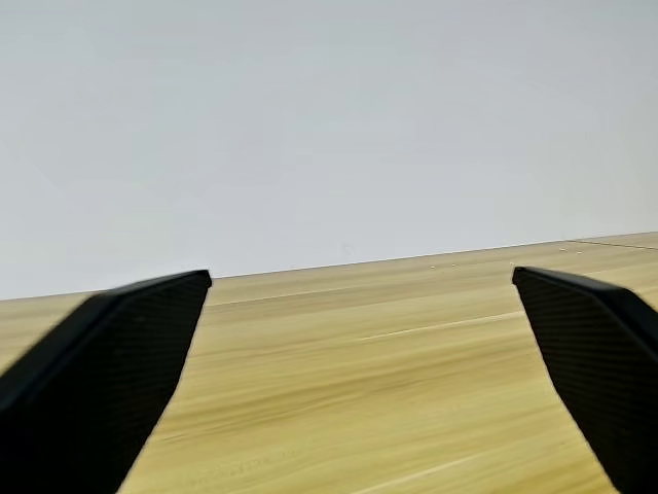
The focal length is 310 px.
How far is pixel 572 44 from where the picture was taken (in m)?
0.670

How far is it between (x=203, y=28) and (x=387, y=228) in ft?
1.597

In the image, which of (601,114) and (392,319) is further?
(601,114)

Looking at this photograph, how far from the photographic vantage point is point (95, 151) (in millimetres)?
532

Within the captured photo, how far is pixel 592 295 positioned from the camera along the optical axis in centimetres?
6.4

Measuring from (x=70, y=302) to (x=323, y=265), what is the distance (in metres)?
0.460

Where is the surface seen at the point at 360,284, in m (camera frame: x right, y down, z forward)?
(0.043, 0.037, 0.578)

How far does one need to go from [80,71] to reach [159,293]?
0.659 metres

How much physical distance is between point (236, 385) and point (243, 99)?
487 millimetres

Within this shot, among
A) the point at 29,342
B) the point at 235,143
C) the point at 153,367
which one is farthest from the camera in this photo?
the point at 235,143

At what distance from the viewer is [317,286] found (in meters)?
0.576

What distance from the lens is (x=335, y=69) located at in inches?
23.23

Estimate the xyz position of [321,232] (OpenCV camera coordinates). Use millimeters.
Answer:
(-34, -68, 646)

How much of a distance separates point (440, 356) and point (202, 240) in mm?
481

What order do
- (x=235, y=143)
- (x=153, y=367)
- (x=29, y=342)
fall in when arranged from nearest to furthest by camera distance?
(x=153, y=367)
(x=29, y=342)
(x=235, y=143)

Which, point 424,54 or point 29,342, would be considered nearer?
point 29,342

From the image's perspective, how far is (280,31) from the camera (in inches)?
21.53

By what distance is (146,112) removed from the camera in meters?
0.533

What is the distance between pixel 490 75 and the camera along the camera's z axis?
0.653 m

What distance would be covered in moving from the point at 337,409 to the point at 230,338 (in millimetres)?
186

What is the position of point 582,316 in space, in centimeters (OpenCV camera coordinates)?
(5.2, 1.1, 6.7)

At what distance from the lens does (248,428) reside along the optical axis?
9.56 inches
